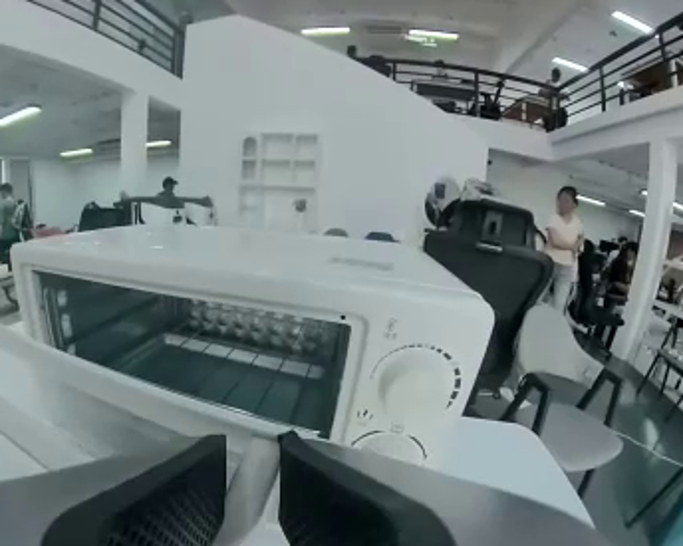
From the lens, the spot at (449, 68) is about 440.1cm away.
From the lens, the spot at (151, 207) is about 245.7cm away.
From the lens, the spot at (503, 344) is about 129.5cm away.
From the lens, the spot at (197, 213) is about 312.5cm away.
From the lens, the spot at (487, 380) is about 133.6cm away.
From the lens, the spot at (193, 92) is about 308.5cm away.
